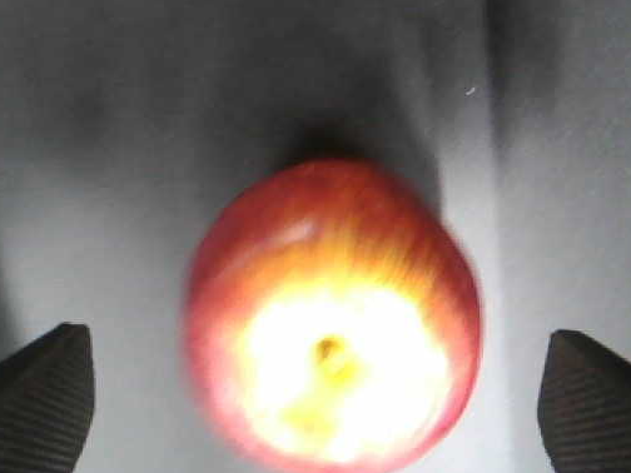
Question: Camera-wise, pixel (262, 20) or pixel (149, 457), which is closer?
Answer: pixel (262, 20)

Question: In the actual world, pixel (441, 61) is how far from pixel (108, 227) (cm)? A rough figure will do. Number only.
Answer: 12

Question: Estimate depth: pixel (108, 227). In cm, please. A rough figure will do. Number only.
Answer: 21

